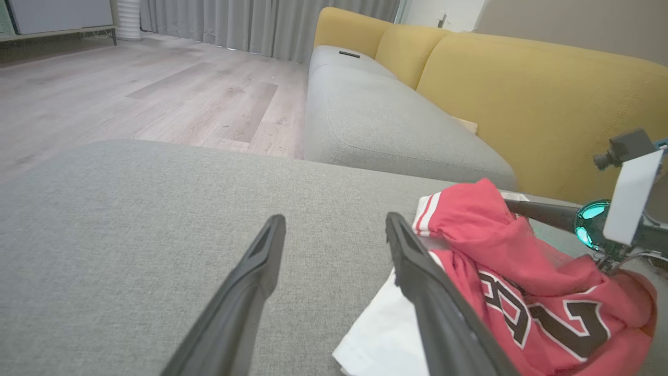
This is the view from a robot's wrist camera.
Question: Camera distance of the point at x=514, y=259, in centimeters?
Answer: around 19.7 cm

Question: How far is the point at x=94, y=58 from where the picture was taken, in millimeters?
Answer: around 1729 mm

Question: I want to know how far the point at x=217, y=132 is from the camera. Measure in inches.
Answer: around 47.4 in

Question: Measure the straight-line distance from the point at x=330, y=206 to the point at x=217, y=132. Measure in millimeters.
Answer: around 1109 mm

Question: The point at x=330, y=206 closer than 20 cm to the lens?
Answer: no

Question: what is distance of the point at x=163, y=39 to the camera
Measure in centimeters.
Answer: around 274.5 cm

